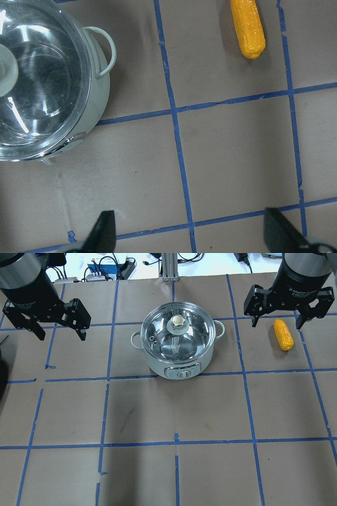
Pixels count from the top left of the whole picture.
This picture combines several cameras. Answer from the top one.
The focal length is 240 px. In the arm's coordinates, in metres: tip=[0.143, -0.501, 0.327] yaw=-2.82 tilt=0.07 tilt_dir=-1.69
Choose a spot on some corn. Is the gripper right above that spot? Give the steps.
Corn: at (247, 27)
Where the gripper would land: (171, 150)
Error right in the image ≈ 0.138 m
Error up in the image ≈ 0.224 m
Image right, in the arm's axes = (cos(yaw), sin(yaw)) = (cos(-2.82), sin(-2.82)) = (-0.949, -0.316)
Image up, in the arm's axes = (-sin(yaw), cos(yaw)) = (0.316, -0.949)
Move = error right · image right + error up · image up = 0.138 · (-0.949, -0.316) + 0.224 · (0.316, -0.949) = (-0.060, -0.256) m
Goal = tip + move = (0.143, -0.501) + (-0.060, -0.256) = (0.083, -0.757) m
Length of the move = √((-0.060)² + (-0.256)²) = 0.263 m
Lined up (within 0.02 m)? 0.263 ≥ 0.02, so no
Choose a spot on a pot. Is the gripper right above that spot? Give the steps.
Pot: at (48, 79)
Where the gripper would land: (171, 150)
Error right in the image ≈ -0.212 m
Error up in the image ≈ 0.135 m
Image right, in the arm's axes = (cos(yaw), sin(yaw)) = (cos(-2.82), sin(-2.82)) = (-0.949, -0.316)
Image up, in the arm's axes = (-sin(yaw), cos(yaw)) = (0.316, -0.949)
Move = error right · image right + error up · image up = -0.212 · (-0.949, -0.316) + 0.135 · (0.316, -0.949) = (0.244, -0.061) m
Goal = tip + move = (0.143, -0.501) + (0.244, -0.061) = (0.387, -0.562) m
Length of the move = √(0.244² + (-0.061)²) = 0.252 m
Lined up (within 0.02 m)? 0.252 ≥ 0.02, so no
